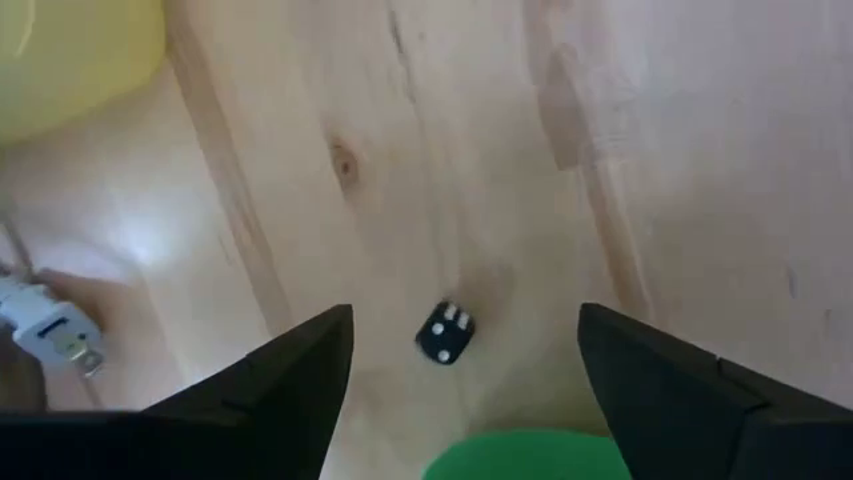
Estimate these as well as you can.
If I'm looking through this camera, how far away is the tiny black die?
Options: 255 millimeters | 1080 millimeters | 524 millimeters | 124 millimeters
=> 124 millimeters
Determine the physical width of the tiny black die.
Options: 44 millimeters | 81 millimeters | 24 millimeters | 13 millimeters
=> 13 millimeters
